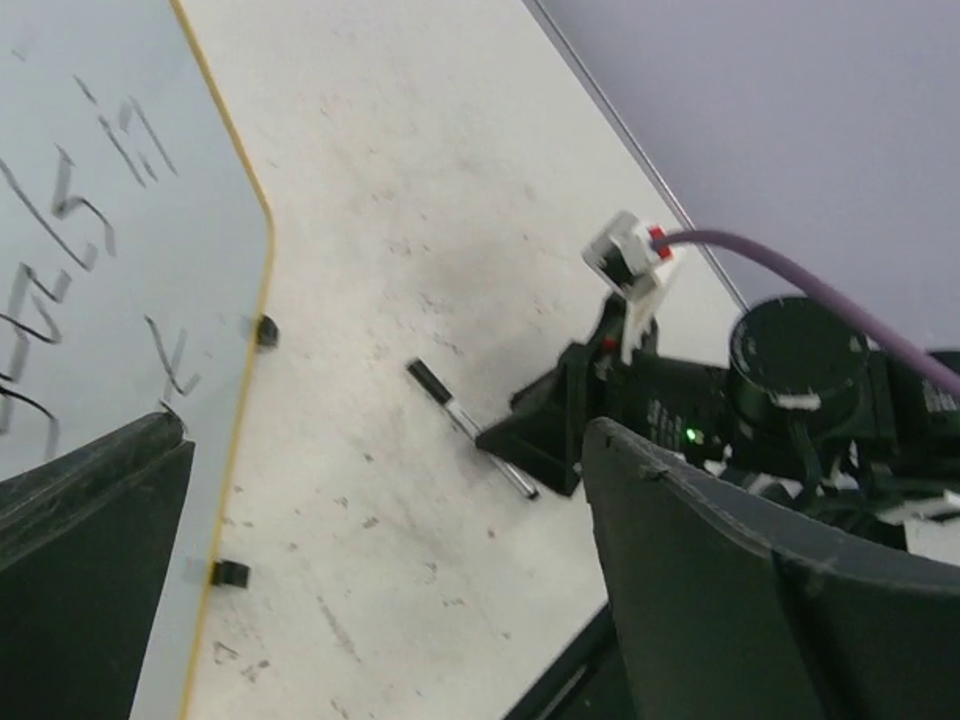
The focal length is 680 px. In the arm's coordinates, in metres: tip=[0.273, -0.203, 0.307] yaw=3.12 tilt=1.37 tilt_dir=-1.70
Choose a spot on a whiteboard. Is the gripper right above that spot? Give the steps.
Whiteboard: pixel (27, 311)
Where the gripper would land: (159, 582)
Error right in the picture ≈ -0.083 m
Error up in the picture ≈ 0.058 m
Picture right, in the arm's axes = (cos(yaw), sin(yaw)) = (cos(3.12), sin(3.12)) = (-1.000, 0.022)
Picture up, in the arm's axes = (-sin(yaw), cos(yaw)) = (-0.022, -1.000)
Move = error right * picture right + error up * picture up = -0.083 * (-1.000, 0.022) + 0.058 * (-0.022, -1.000) = (0.082, -0.060) m
Goal = tip + move = (0.273, -0.203) + (0.082, -0.060) = (0.355, -0.263) m
Length of the move = sqrt(0.082^2 + (-0.060)^2) = 0.102 m
Lined up (within 0.02 m)? 0.102 >= 0.02, so no
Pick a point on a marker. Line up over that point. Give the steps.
Marker: pixel (419, 370)
Where the gripper would land: (159, 582)
Error right in the picture ≈ 0.163 m
Error up in the picture ≈ 0.165 m
Picture right, in the arm's axes = (cos(yaw), sin(yaw)) = (cos(3.12), sin(3.12)) = (-1.000, 0.022)
Picture up, in the arm's axes = (-sin(yaw), cos(yaw)) = (-0.022, -1.000)
Move = error right * picture right + error up * picture up = 0.163 * (-1.000, 0.022) + 0.165 * (-0.022, -1.000) = (-0.167, -0.161) m
Goal = tip + move = (0.273, -0.203) + (-0.167, -0.161) = (0.106, -0.364) m
Length of the move = sqrt((-0.167)^2 + (-0.161)^2) = 0.232 m
Lined up already (within 0.02 m)? 0.232 >= 0.02, so no
